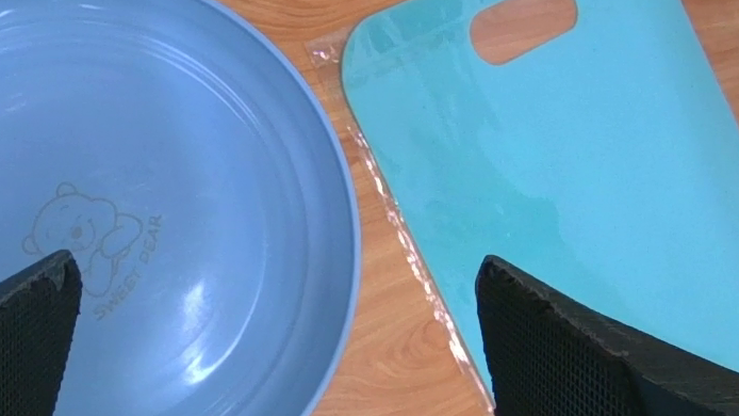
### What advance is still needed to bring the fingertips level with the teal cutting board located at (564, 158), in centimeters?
17.1 cm.

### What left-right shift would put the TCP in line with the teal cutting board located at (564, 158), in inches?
Right 6.1 in.

